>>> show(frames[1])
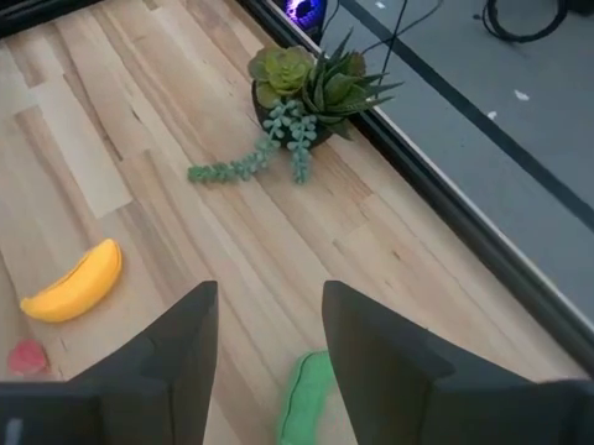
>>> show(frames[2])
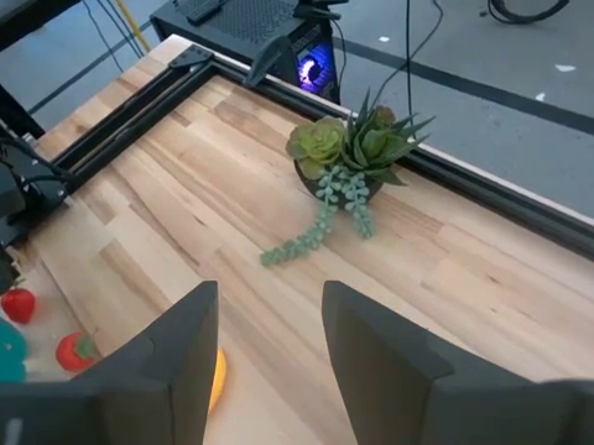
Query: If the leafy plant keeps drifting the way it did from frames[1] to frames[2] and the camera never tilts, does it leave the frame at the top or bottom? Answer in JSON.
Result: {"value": "bottom"}
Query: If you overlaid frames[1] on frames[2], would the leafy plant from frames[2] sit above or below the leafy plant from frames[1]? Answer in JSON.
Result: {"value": "below"}
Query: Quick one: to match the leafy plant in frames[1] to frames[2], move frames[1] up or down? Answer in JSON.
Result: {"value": "down"}
